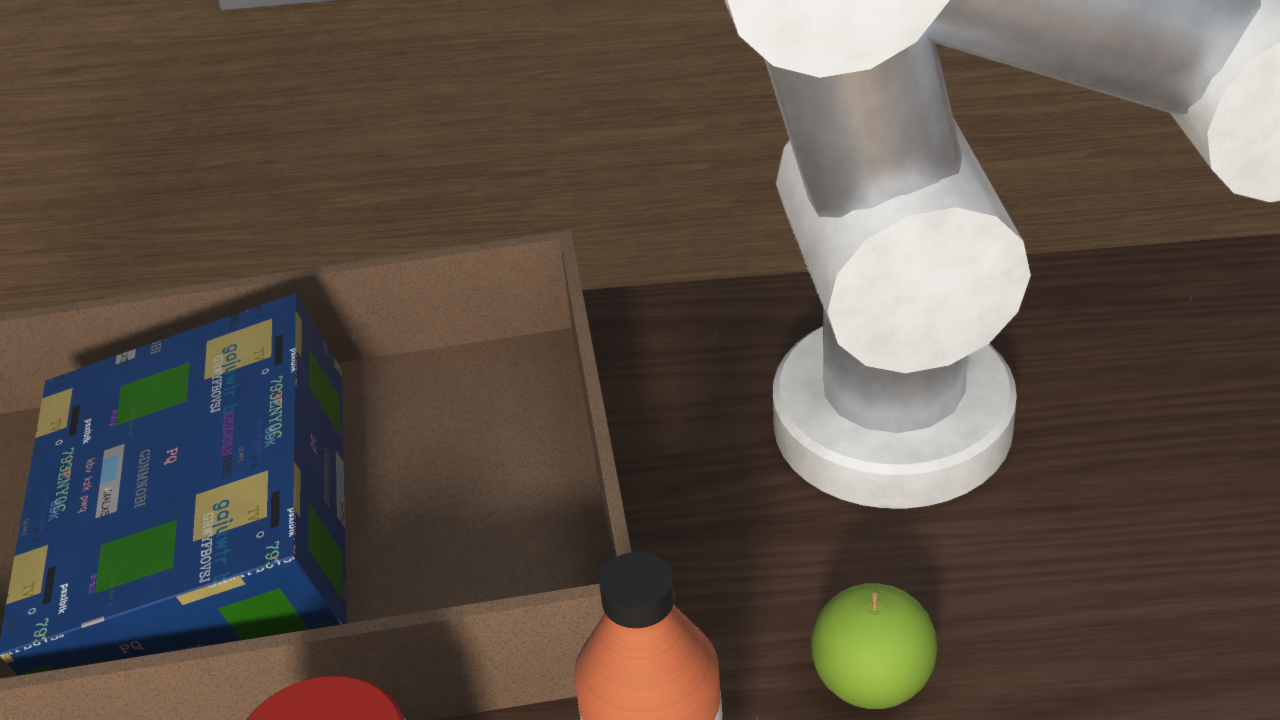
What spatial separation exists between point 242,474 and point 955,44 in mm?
424

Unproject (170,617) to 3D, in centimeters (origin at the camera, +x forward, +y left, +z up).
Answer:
(87.1, 23.4, -12.9)

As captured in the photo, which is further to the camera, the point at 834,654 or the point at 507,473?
the point at 507,473

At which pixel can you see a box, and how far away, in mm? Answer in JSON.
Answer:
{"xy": [183, 497], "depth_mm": 913}

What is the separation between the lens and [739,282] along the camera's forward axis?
115.2cm

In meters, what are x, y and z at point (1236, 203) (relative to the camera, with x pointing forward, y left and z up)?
(2.522, -0.862, 0.226)

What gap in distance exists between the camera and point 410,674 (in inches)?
34.51

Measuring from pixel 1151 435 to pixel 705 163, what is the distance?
5.666ft

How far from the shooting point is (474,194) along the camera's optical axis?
2.68m

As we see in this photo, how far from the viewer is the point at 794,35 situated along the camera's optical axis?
0.78m

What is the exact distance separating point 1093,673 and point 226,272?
75.17 inches

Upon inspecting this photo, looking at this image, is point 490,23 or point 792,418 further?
point 490,23

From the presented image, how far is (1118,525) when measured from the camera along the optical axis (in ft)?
3.17

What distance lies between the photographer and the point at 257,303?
1077 mm

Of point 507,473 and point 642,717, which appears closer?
point 642,717

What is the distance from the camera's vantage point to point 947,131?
87.5 centimetres

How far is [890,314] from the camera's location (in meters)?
0.90

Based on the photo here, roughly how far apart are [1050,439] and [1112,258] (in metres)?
0.18
